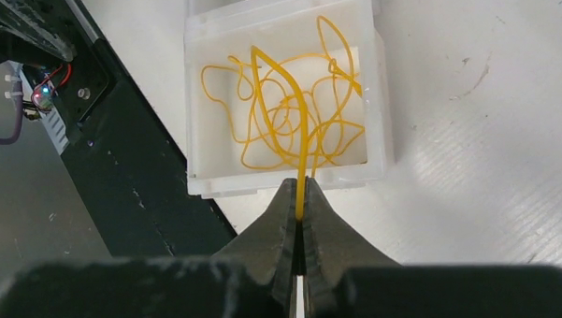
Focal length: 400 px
### What's the camera's distance to the surface at (285, 114)?
(A) 0.913 metres (B) 0.341 metres (C) 0.558 metres
B

### camera to the surface at (194, 180) distance pls
(A) 0.623 metres (B) 0.290 metres
B

### What's the distance from my viewpoint to the surface at (207, 190)?
(A) 0.283 metres (B) 0.039 metres (C) 0.076 metres (D) 0.146 metres
A

### The surface at (172, 146) is how far from the camera?
(A) 0.406 metres (B) 0.643 metres
A

### Which of the two, the surface at (252, 150) or the surface at (400, 113), is further from the camera?
(A) the surface at (400, 113) (B) the surface at (252, 150)
B

### What distance is the surface at (456, 147) from the camera at?
(A) 0.282 metres (B) 0.416 metres (C) 0.612 metres
A

